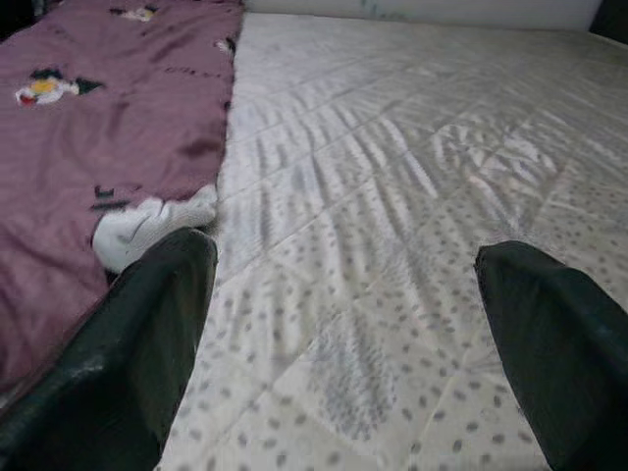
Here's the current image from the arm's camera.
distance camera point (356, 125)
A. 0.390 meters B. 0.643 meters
B

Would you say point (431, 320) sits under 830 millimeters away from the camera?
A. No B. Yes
B

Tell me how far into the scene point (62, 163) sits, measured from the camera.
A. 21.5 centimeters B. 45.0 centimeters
B

